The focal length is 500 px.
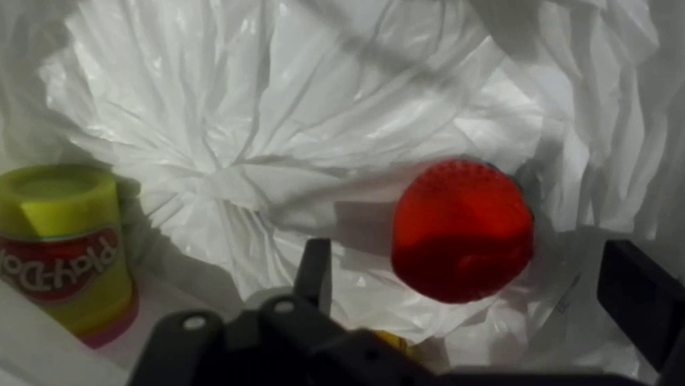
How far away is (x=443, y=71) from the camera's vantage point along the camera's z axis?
0.15 meters

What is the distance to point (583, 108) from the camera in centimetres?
14.7

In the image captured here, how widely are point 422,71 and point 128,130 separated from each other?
0.349ft

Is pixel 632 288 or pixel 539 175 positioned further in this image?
pixel 539 175

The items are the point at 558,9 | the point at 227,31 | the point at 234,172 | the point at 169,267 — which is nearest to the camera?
the point at 558,9

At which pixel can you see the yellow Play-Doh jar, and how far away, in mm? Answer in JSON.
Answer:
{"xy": [59, 240], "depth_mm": 170}

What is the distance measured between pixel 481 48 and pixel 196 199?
0.12 meters

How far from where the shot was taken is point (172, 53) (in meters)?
0.17

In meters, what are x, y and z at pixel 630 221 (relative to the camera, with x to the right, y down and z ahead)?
(0.091, 0.009, 0.154)

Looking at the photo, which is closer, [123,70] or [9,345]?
[9,345]

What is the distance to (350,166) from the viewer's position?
0.573 feet

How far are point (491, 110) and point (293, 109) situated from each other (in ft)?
0.21

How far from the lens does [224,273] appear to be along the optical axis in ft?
0.68

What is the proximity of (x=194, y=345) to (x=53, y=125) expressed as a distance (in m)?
0.12

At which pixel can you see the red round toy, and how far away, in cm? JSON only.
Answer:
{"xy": [463, 232], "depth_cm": 14.8}

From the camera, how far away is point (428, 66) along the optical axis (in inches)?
6.06

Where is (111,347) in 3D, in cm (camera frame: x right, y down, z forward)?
(-8.4, 5.6, 18.9)

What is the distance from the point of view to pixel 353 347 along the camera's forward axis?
0.307 feet

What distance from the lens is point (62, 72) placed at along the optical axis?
0.18 m
